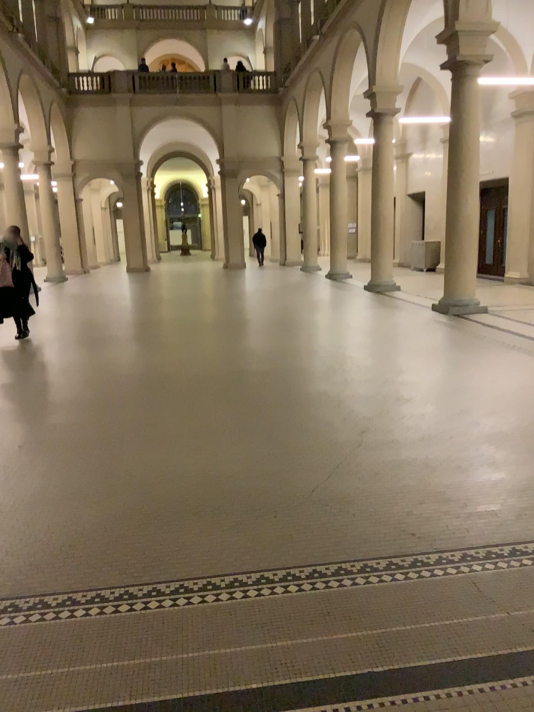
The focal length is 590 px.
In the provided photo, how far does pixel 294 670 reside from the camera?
2.14 meters

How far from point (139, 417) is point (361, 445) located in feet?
6.23

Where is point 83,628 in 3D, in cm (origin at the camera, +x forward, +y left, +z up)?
(240, 74, -114)

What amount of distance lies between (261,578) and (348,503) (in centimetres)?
88

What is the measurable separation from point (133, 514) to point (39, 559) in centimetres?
58

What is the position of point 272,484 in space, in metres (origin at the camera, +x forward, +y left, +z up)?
(3.72, -0.04, -0.86)

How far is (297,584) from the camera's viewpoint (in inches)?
105

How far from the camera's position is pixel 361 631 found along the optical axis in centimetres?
233

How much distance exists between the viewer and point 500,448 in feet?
13.5

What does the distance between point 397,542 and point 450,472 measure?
3.11 feet

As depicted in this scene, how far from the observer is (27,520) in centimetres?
332

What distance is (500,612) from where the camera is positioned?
2410mm

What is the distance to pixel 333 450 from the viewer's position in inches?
166

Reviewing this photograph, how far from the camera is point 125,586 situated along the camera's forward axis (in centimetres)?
267

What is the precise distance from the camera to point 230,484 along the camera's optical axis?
3734mm

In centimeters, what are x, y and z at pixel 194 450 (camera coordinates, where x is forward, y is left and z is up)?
(427, 51, -74)

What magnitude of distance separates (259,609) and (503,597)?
1034 mm
